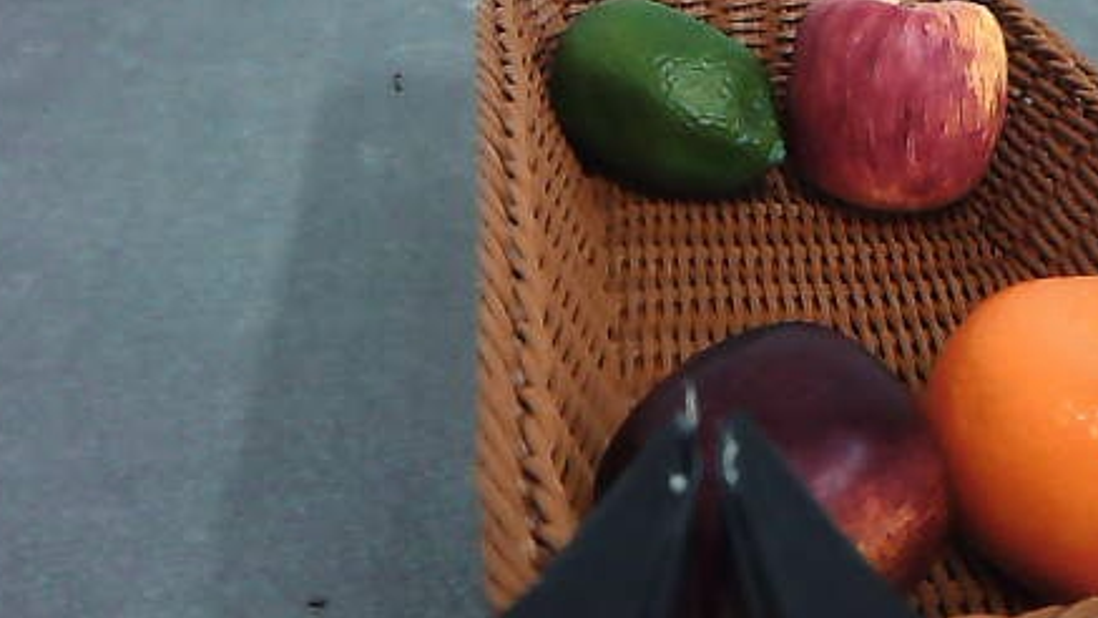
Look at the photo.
Can you tell how far the red apple is from the camera? The camera is 0.343 metres from the red apple.
Could a parallel gripper set to 0.04 metres close around the green lime? No.
I'd like the distance from the camera to the dark red fruit. I'd estimate 0.207 metres.
Find the distance between the dark red fruit near (800,433) and the red apple near (895,94). They're about 0.158 metres apart.
wondering how long the green lime is 0.083 metres end to end.
